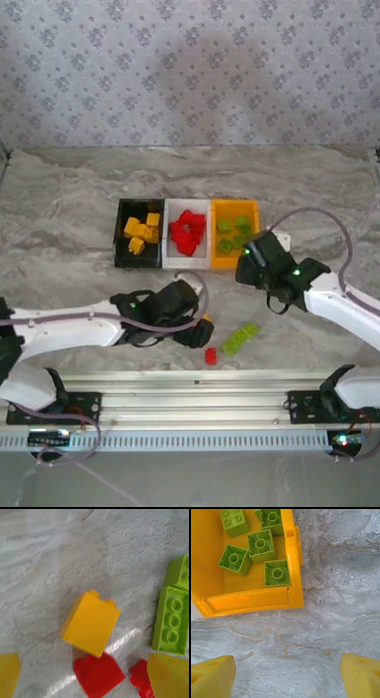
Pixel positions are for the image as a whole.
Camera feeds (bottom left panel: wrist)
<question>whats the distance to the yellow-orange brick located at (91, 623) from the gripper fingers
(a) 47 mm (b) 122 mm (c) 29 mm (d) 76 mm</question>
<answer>c</answer>
